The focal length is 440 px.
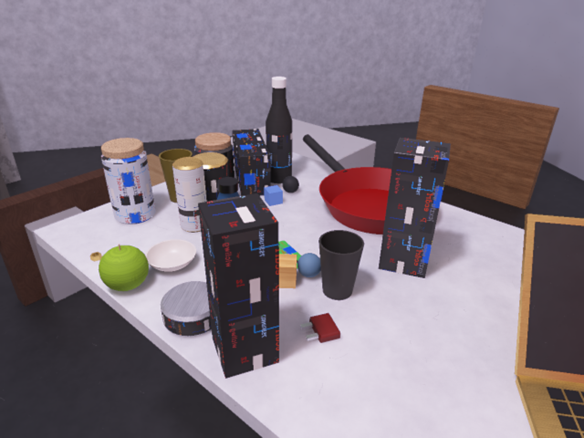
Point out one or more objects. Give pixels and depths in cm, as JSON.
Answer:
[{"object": "box", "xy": [412, 205], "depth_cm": 66.6}, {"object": "block", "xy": [273, 195], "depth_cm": 91.9}, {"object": "jar", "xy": [128, 180], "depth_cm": 80.6}]

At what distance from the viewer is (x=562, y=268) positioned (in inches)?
21.30

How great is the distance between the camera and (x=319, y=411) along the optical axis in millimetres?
505

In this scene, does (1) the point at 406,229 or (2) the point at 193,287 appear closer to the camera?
(2) the point at 193,287

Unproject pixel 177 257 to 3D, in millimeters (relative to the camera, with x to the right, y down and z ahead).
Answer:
(-195, 66, 756)

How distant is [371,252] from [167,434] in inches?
44.03

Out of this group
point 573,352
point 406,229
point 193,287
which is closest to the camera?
point 573,352

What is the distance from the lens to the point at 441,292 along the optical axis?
0.69m

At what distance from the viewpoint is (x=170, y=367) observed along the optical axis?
1734 mm

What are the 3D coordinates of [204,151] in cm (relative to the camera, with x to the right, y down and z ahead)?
(-18.3, -14.3, 93.2)

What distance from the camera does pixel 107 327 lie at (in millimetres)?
1920

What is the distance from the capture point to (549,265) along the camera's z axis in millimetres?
543

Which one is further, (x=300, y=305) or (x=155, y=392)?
(x=155, y=392)

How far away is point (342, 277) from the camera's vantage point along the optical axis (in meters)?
0.64

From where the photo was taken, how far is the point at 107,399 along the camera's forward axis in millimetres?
1605

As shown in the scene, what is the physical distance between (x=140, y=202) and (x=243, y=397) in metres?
0.46

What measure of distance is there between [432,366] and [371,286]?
0.17 m

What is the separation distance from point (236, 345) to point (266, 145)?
1.862 feet
